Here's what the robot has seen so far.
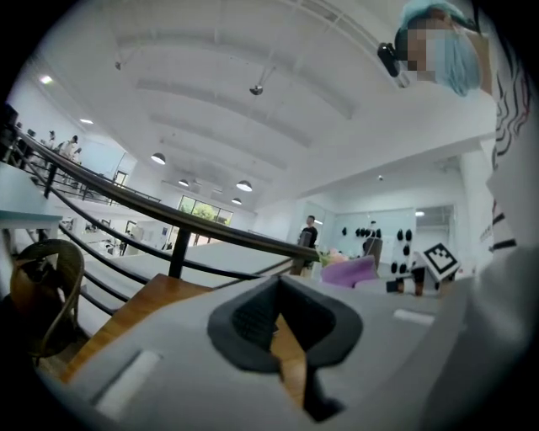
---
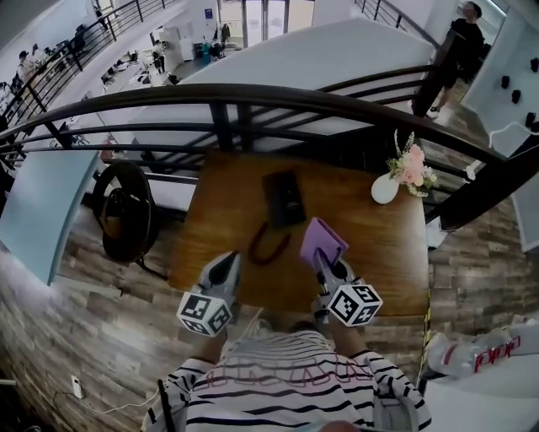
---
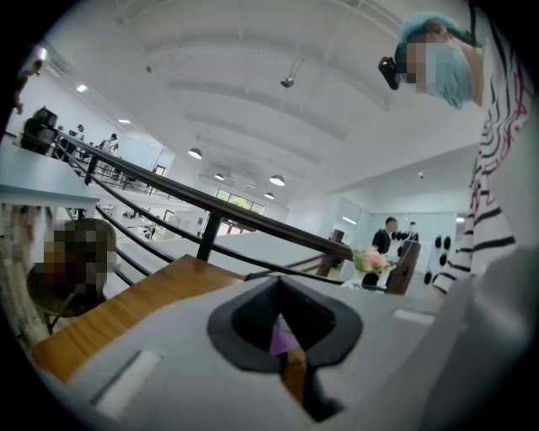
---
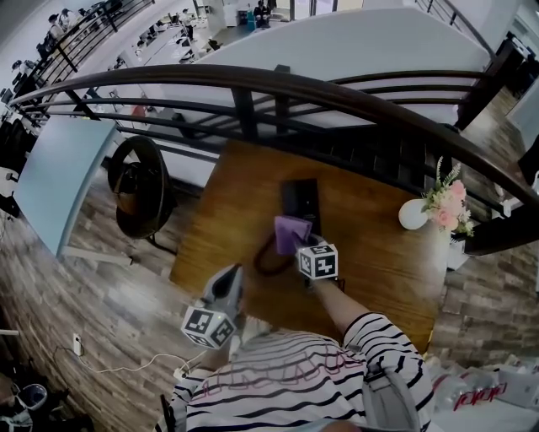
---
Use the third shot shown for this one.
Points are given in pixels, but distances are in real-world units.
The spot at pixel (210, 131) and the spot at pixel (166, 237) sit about 6.2 metres from each other.
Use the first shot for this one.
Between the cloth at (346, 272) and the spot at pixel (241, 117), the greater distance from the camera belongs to the spot at pixel (241, 117).
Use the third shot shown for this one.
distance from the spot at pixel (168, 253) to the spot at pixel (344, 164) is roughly 4.4 metres
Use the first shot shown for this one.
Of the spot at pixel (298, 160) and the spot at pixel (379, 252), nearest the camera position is the spot at pixel (379, 252).
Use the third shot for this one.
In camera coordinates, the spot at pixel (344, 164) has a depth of 2.9 metres.
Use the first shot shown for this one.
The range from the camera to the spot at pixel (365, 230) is 3.5 metres.
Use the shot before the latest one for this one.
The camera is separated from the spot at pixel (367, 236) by 4.0 metres.
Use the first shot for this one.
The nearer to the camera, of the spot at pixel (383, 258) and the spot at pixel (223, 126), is the spot at pixel (383, 258).
